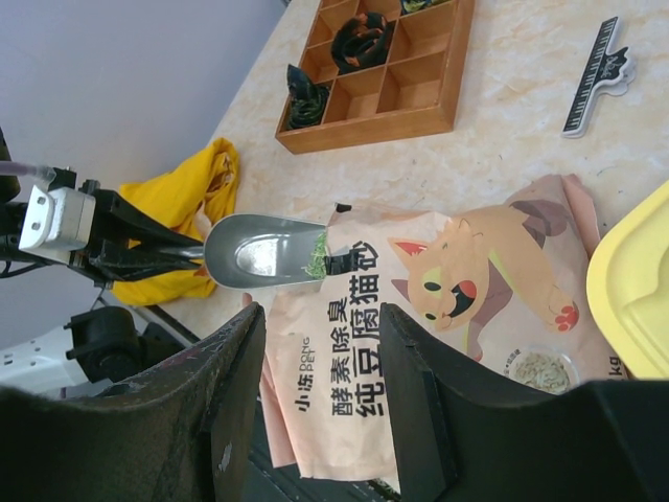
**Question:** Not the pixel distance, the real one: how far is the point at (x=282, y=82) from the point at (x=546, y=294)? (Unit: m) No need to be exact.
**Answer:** about 0.62 m

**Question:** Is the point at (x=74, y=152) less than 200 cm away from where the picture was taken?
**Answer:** yes

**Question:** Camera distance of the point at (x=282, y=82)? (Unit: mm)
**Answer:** about 756 mm

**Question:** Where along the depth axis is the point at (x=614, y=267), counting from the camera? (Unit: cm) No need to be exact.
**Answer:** about 27 cm

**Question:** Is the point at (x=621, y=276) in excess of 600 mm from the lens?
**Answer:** no

